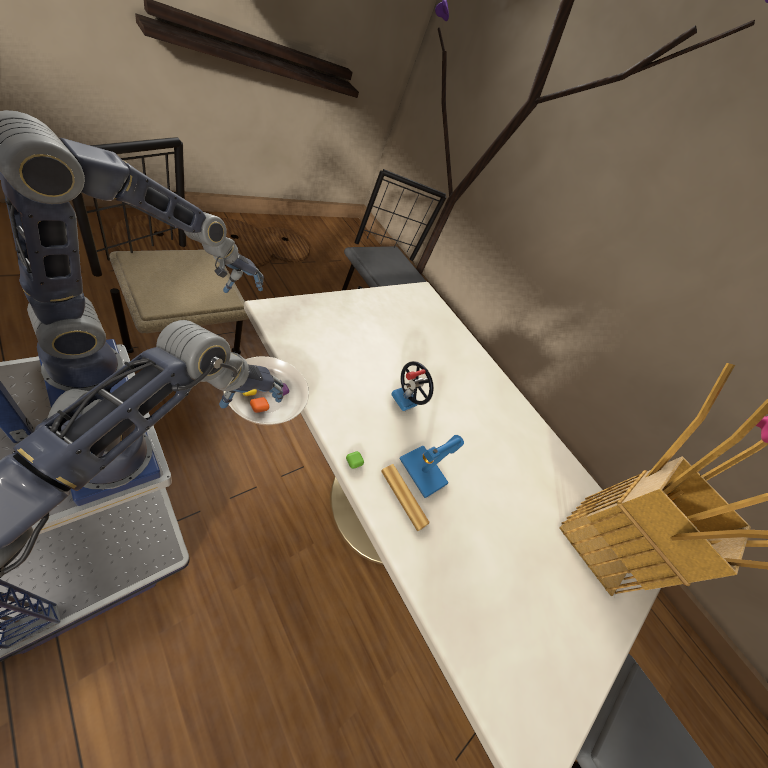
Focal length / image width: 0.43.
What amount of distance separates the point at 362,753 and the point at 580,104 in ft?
10.978

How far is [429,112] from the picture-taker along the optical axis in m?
2.837

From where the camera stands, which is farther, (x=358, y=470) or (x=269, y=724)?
(x=269, y=724)

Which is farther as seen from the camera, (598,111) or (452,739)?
(598,111)

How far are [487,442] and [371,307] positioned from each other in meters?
0.804

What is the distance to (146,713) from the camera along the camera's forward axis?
1.175 meters

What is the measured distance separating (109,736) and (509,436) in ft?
5.626

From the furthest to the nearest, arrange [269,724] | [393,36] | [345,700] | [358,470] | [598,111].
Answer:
[393,36]
[598,111]
[345,700]
[269,724]
[358,470]

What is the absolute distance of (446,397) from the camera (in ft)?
4.916

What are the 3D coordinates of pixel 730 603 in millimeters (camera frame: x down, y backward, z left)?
(1310, -2100, -2069)

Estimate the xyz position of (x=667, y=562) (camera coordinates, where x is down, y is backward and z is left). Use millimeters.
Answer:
(533, -1051, -847)

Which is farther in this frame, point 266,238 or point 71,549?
point 266,238

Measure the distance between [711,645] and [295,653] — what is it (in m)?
2.572

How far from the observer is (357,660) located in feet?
4.855

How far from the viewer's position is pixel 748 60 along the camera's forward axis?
155.4 centimetres

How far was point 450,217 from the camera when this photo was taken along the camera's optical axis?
2.929 m

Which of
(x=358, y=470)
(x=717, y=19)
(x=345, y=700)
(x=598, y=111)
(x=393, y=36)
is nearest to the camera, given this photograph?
(x=358, y=470)

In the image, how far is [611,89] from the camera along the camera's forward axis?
1936 mm

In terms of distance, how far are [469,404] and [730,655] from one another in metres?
2.390

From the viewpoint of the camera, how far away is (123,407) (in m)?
0.419

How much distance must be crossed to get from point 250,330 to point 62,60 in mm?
1653

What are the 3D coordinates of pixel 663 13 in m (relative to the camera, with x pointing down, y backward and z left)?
(-1.807, -1.716, -1.364)

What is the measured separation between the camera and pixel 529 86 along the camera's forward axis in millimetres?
2240
